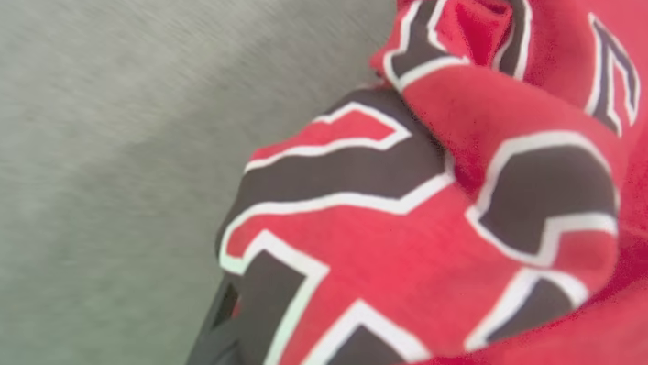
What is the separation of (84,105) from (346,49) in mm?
106

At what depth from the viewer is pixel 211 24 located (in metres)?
0.175

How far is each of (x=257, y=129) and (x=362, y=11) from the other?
75 millimetres

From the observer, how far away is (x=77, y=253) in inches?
5.46

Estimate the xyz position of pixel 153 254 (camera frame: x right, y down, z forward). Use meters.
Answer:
(-0.058, 0.024, 0.147)

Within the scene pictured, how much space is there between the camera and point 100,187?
0.478 feet

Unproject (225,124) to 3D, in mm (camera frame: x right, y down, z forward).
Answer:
(-37, -22, 166)

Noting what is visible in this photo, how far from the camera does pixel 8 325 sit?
127 mm

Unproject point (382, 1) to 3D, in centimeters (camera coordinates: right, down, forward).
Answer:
(2.6, -8.1, 20.5)

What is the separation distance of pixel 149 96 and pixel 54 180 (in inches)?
1.73

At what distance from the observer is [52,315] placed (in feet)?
0.433

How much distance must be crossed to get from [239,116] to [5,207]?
0.278 ft

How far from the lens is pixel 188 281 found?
14.9 centimetres

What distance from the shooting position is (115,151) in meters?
0.150

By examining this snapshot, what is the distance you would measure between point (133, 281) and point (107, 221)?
0.022 m

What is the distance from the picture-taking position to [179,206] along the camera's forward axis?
6.03 inches

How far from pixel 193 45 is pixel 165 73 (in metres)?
0.017

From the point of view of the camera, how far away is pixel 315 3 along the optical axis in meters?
0.194
